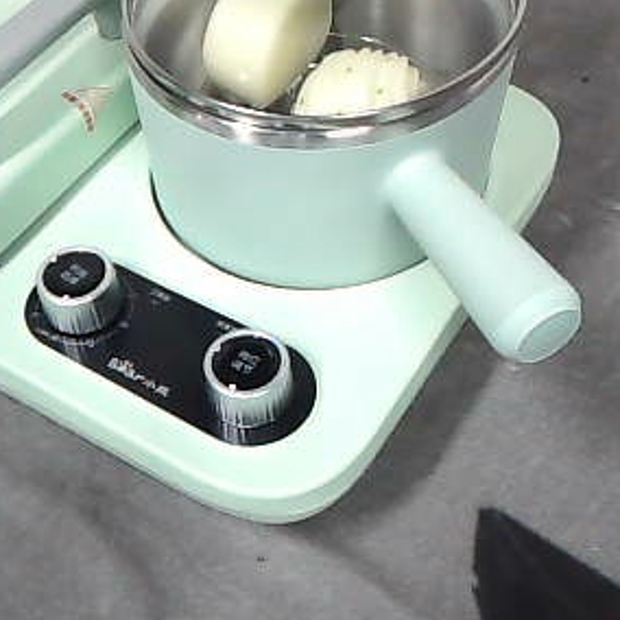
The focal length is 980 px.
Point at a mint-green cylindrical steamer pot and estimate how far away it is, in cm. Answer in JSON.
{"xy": [293, 201], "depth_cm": 36.8}
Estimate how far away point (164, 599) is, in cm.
39.0
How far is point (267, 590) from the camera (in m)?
0.39
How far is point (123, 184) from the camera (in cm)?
46.1
